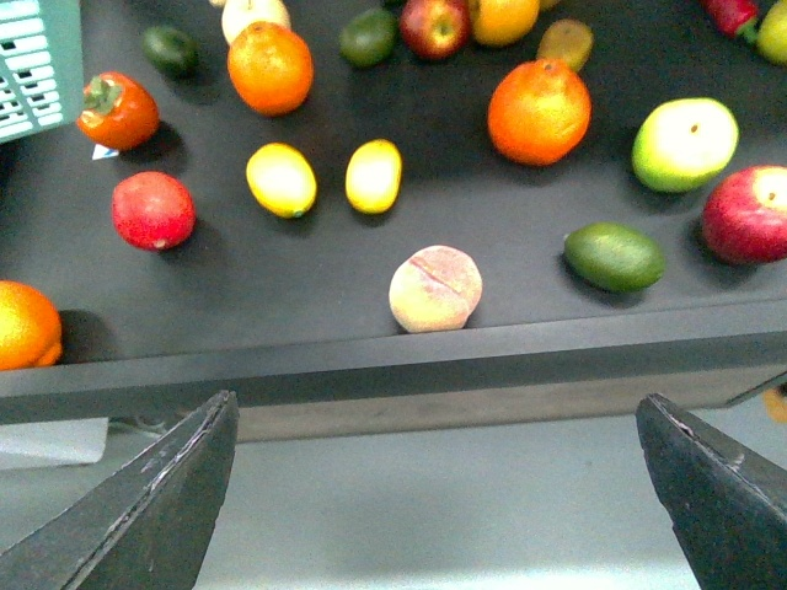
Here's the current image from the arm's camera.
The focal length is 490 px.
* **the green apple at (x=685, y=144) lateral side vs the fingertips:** right
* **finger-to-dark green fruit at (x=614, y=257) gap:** 0.35 m
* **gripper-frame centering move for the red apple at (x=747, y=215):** right 0.27 m and down 0.06 m
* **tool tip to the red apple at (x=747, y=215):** 0.40 m
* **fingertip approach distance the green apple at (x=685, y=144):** 0.36 m
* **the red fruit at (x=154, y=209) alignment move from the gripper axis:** left 0.23 m and down 0.08 m
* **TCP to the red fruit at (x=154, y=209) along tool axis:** 0.36 m
